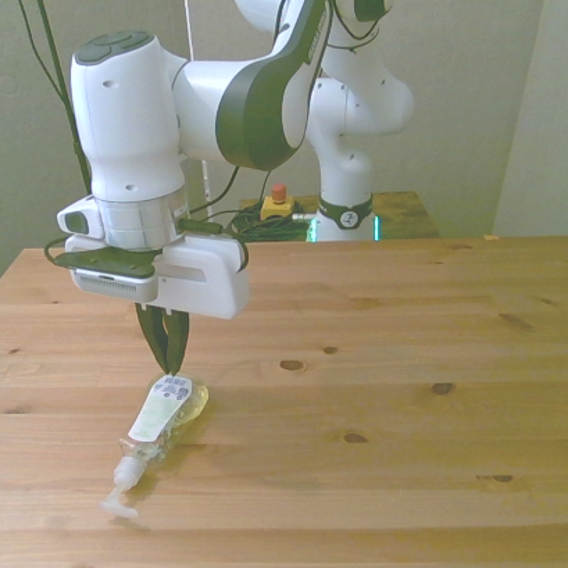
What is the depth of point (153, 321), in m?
0.59
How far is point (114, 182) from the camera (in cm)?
47.7
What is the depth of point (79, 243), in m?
0.56
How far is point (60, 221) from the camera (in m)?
0.54
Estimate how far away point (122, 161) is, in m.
0.47
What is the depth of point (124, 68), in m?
0.43
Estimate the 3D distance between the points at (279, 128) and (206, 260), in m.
0.14
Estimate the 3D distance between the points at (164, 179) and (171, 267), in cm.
8.8
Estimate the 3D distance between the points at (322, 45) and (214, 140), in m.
0.18
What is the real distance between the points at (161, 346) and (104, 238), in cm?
14.6
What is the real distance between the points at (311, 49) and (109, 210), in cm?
25.3
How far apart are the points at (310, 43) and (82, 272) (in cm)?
33.1
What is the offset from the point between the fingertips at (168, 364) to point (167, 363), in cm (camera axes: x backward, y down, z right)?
1.7, -0.4, 0.2
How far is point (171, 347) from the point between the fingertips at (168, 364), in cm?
3.6
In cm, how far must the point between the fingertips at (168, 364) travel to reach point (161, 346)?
3.6
